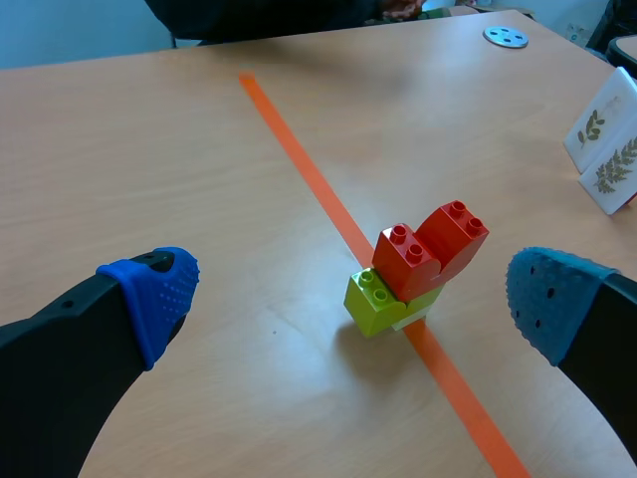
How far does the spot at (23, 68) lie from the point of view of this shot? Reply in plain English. Roughly 0.434 meters from the viewpoint.
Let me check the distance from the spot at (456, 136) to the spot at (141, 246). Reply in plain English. Close to 0.343 meters.
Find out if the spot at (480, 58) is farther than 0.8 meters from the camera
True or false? False.
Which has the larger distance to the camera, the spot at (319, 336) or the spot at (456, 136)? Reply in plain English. It would be the spot at (456, 136).
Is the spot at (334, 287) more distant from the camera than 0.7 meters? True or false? False.
